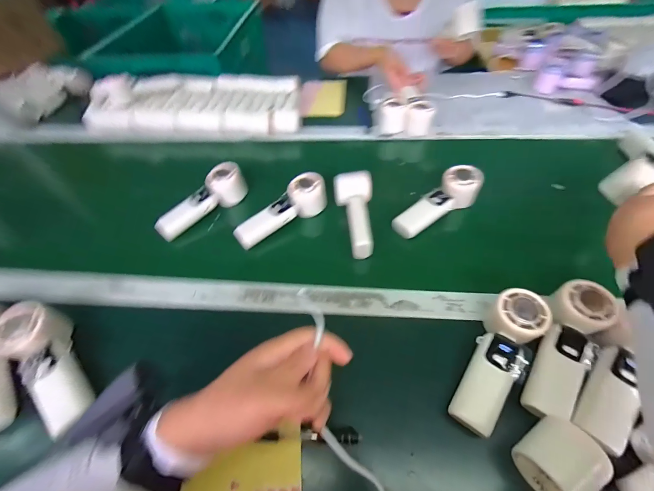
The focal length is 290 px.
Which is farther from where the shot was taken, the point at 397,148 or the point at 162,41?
the point at 162,41

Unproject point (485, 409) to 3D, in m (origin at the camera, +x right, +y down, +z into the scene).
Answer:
(0.162, 0.168, 0.298)

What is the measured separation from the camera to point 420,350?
1.848 ft

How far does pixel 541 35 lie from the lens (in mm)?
890

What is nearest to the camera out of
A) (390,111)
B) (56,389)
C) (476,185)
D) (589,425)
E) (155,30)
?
(589,425)

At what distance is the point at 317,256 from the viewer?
0.549 metres

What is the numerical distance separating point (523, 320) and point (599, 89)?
2.407 ft

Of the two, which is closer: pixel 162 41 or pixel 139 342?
pixel 139 342

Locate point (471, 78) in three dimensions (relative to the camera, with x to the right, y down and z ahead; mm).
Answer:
(415, -479, 834)

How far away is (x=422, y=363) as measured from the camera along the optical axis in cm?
55.8

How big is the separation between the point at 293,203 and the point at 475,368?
1.144 ft

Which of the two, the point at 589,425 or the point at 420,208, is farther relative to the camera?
the point at 420,208

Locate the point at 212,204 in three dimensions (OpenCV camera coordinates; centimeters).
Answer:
(-20.9, -7.5, 53.1)

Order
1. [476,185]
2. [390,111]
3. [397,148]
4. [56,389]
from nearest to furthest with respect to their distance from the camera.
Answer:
[56,389]
[476,185]
[390,111]
[397,148]

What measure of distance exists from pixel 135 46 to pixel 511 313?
1.538m

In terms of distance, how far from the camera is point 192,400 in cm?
23.4

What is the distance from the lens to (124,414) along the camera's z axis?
0.729 ft

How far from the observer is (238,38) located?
1.056 metres

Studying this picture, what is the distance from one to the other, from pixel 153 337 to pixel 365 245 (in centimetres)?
34.5

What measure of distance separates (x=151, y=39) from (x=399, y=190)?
1.206 m

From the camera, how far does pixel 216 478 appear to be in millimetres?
293

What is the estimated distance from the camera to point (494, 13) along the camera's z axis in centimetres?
116.5

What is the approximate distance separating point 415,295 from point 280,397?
0.258m
